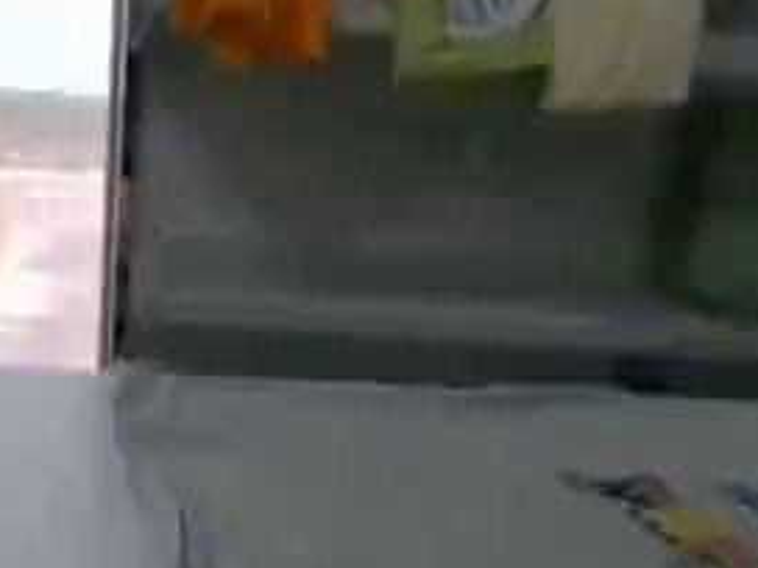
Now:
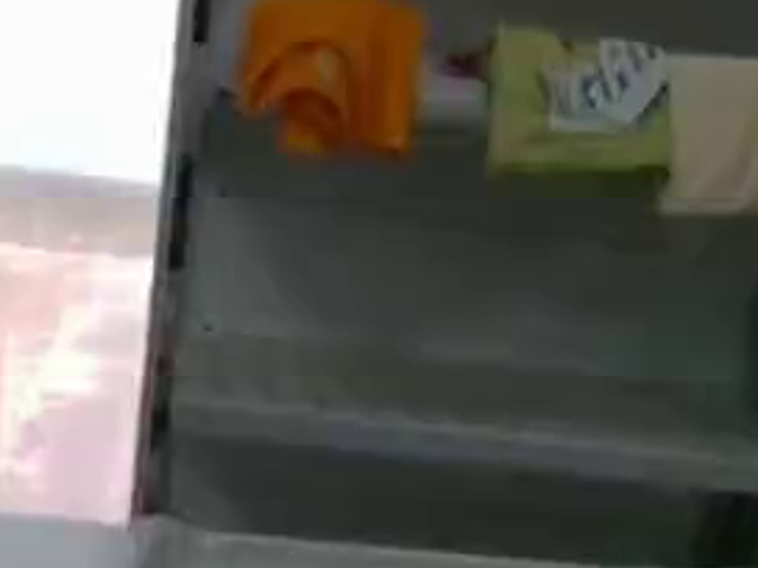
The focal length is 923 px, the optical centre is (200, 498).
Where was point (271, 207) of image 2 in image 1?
[209, 115]
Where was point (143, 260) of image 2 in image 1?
[89, 173]
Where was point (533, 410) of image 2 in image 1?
[448, 292]
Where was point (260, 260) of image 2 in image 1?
[201, 165]
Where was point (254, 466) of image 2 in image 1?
[206, 357]
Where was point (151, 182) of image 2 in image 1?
[101, 97]
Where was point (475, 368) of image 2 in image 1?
[399, 258]
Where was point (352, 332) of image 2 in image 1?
[288, 230]
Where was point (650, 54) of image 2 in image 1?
out of view
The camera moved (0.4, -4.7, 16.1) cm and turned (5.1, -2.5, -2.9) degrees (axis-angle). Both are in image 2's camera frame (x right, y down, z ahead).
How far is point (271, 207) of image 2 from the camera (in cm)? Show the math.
Match in image 1: (209, 115)
Lens distortion: small
Corrected for the turn = (209, 115) rotated by (-5.1, 2.5, 2.9) degrees = (265, 209)
Shift in x = 265 − 271 = -6 px, too small to triangulate
Depth ≈ 132.5 cm
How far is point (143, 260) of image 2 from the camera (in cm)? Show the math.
Match in image 1: (89, 173)
Lens distortion: small
Corrected for the turn = (89, 173) rotated by (-5.1, 2.5, 2.9) degrees = (146, 260)
Shift in x = 146 − 143 = 3 px, too small to triangulate
Depth ≈ 151.9 cm
